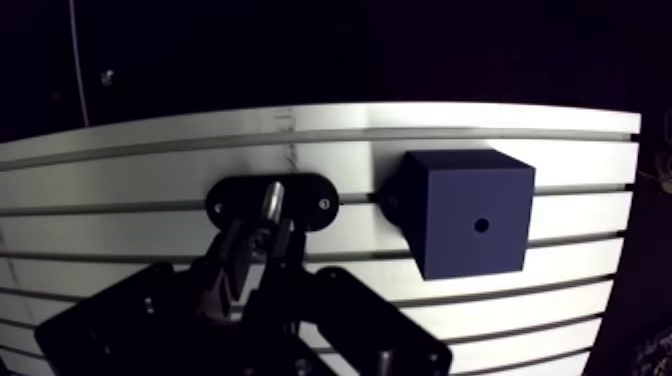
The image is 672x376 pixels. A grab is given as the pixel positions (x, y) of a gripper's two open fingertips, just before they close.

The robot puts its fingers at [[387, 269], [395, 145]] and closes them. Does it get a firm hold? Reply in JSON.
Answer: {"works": false, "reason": "slips"}

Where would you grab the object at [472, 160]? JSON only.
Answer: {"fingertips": [[412, 269], [427, 147]]}

